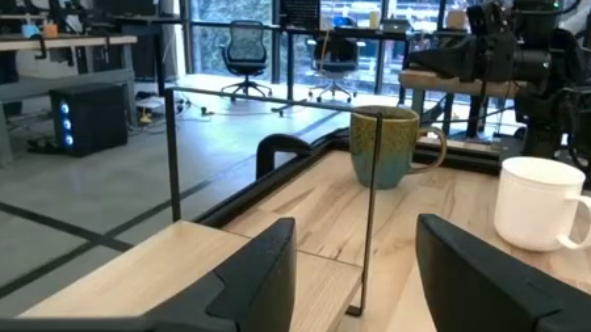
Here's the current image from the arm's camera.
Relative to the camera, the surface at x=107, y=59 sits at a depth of 3531 millimeters.
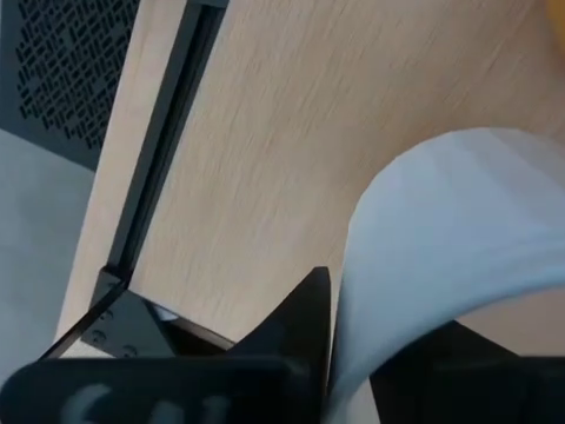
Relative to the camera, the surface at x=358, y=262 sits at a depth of 96 millimeters.
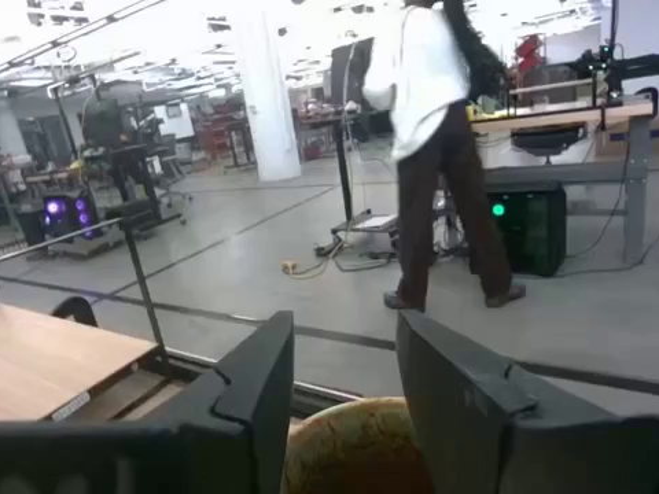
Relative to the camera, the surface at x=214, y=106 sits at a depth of 5332 millimeters.
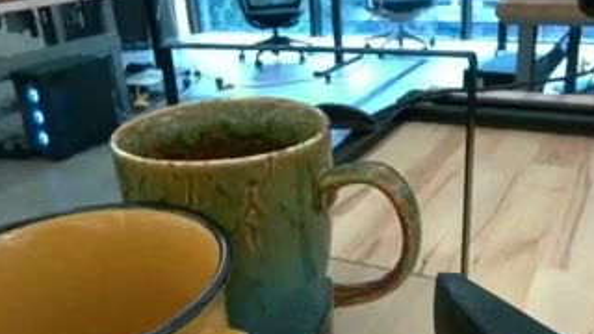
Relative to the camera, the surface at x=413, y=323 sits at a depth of 311 millimeters.
